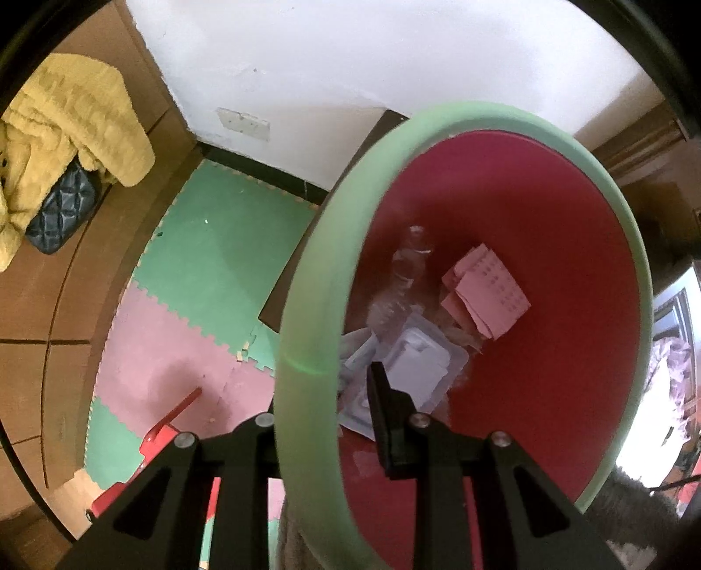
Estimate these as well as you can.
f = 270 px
The camera sees the surface at (438, 433) at a depth of 7.1 centimetres.
The camera sees the surface at (245, 286) at a depth of 84.3 centimetres.
The camera sees the surface at (289, 196) at a depth of 87.8 centimetres.
The camera sees the surface at (156, 187) at a depth of 67.8 centimetres.
The camera sees the surface at (186, 101) at a depth of 52.5 centimetres.
The camera sees the surface at (178, 178) at a depth of 77.2 centimetres.
The surface at (324, 158) lies at roughly 56.6 centimetres from the camera.
The distance of the surface at (245, 286) from the surface at (324, 158) is about 48.9 centimetres.
